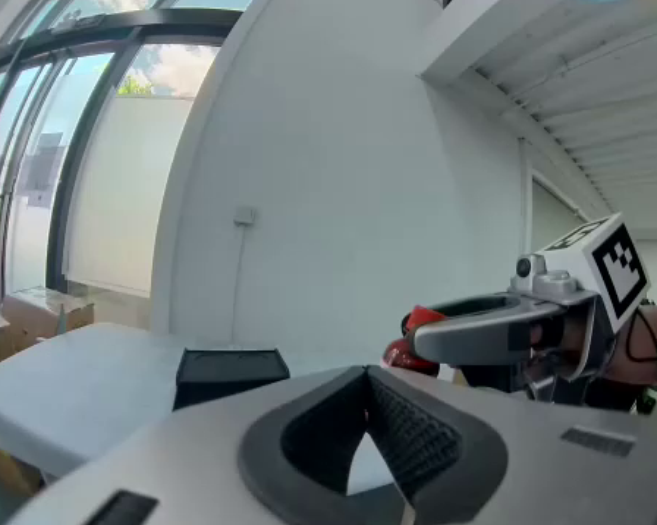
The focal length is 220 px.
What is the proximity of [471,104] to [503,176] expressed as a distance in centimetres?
62.1

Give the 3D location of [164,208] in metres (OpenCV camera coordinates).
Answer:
(-0.718, -0.228, 0.860)

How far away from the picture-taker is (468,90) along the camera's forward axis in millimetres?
1197

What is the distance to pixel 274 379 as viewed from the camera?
46.4 cm

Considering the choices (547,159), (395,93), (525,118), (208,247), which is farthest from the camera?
(547,159)

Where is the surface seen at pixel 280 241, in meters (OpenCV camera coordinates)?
(-0.215, -0.095, 0.994)

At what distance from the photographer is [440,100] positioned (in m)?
1.184

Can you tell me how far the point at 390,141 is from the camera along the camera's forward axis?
43.41 inches

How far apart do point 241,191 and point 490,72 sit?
199.7cm

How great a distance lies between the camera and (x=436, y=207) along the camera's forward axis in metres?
1.181

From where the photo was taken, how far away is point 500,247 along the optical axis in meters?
1.332

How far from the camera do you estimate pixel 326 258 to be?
41.03 inches

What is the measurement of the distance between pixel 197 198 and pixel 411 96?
1.349m

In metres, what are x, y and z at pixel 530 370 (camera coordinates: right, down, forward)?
(0.160, 0.090, 0.125)

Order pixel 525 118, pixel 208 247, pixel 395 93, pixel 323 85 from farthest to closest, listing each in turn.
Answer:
pixel 525 118
pixel 395 93
pixel 323 85
pixel 208 247

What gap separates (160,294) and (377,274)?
101.5 cm

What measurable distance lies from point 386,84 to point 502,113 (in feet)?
3.651

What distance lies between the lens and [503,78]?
1100 mm

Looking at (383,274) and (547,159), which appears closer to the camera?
(383,274)

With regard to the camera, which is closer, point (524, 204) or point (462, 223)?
point (462, 223)

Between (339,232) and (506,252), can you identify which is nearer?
(339,232)

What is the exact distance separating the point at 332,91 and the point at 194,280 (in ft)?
3.821

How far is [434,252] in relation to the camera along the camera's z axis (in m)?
1.184
